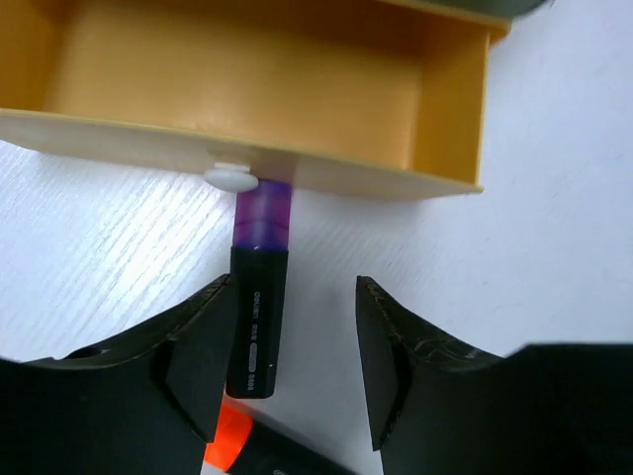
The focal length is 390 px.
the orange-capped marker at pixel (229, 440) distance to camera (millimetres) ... 179
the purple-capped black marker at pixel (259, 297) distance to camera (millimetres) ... 183
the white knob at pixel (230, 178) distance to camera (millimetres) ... 150
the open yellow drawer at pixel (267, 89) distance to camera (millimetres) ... 193
